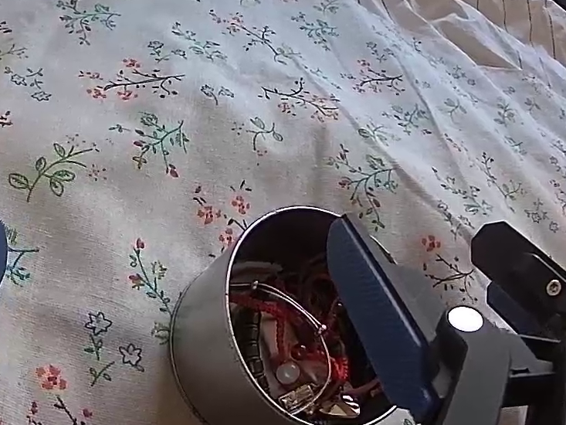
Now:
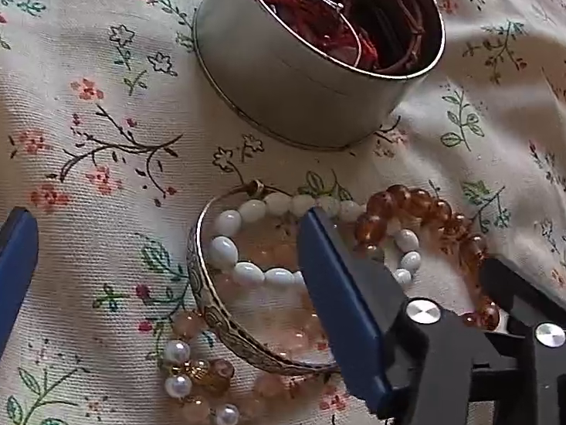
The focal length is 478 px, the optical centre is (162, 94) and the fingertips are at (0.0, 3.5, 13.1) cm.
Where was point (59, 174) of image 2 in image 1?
out of view
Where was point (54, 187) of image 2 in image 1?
out of view
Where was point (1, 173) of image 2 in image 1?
out of view
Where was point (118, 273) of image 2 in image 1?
out of view
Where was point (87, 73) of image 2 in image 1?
[55, 359]
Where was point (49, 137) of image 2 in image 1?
out of view
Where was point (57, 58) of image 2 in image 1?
[28, 338]
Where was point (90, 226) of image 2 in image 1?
out of view
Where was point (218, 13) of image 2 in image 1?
[200, 314]
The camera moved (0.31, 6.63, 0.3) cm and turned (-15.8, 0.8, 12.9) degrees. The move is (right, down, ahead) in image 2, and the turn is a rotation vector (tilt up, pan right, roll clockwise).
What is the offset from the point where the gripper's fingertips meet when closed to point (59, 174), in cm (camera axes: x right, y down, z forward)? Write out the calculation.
Same point in image 1: out of view, so can't triangulate
Estimated depth ≈ 13.8 cm
Right of the camera ≈ -3.1 cm
Down from the camera ≈ 2.4 cm
From the fingertips = (right, down, depth) − fingertips = (-3.1, 2.4, 13.8) − (0.0, 3.5, 13.1) = (-3.1, -1.1, 0.7) cm
Between the fingers? maybe
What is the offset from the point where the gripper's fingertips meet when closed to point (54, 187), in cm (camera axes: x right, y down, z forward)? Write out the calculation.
Same point in image 1: out of view, so can't triangulate
Estimated depth ≈ 13.6 cm
Right of the camera = (x − centre x) × depth / focal length = (54 − 162) × 13.6 / 478 = -3.1 cm
Down from the camera = (y − centre y) × depth / focal length = (187 − 94) × 13.6 / 478 = 2.6 cm
From the fingertips = (right, down, depth) − fingertips = (-3.1, 2.6, 13.6) − (0.0, 3.5, 13.1) = (-3.1, -0.9, 0.5) cm
Between the fingers? maybe
